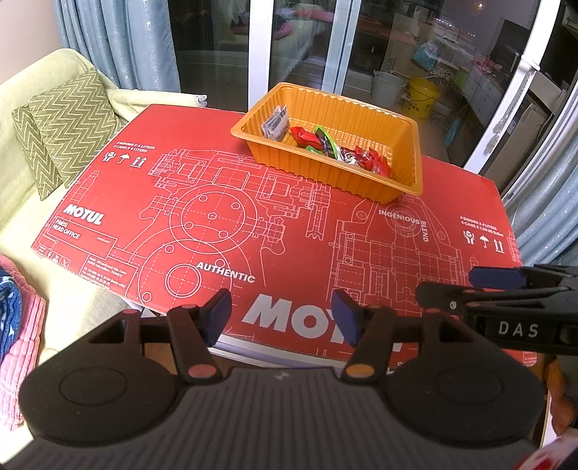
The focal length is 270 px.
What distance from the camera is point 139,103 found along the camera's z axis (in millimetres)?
890

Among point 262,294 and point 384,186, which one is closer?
point 262,294

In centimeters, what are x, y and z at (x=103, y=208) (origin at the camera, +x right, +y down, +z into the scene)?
(-26.3, -3.0, 33.5)

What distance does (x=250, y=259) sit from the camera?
1.025 ft

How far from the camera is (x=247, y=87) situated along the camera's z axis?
1.272 metres

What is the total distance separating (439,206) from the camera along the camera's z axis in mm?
393

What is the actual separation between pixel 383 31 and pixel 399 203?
0.897 m

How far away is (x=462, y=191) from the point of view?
425mm

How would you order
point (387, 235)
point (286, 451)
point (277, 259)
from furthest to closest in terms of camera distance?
point (387, 235), point (277, 259), point (286, 451)

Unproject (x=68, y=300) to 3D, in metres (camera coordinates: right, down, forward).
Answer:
(-0.597, 0.202, 0.557)

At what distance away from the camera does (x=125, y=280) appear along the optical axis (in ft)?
0.911

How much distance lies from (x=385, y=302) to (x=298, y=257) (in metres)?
0.118

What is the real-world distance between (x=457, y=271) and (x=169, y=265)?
15.21 inches

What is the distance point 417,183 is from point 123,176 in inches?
17.25

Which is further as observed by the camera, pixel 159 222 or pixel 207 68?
pixel 207 68

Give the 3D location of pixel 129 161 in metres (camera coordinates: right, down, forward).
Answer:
(-0.258, -0.113, 0.395)

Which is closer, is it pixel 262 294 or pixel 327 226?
pixel 262 294

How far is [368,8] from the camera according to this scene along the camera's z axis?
0.741m

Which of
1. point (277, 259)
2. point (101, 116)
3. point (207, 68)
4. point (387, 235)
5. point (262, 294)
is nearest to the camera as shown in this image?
point (262, 294)

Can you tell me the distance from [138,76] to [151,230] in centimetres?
97.9

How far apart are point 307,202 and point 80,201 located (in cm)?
35.4

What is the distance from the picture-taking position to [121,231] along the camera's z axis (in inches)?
12.41

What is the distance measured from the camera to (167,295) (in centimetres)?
27.5
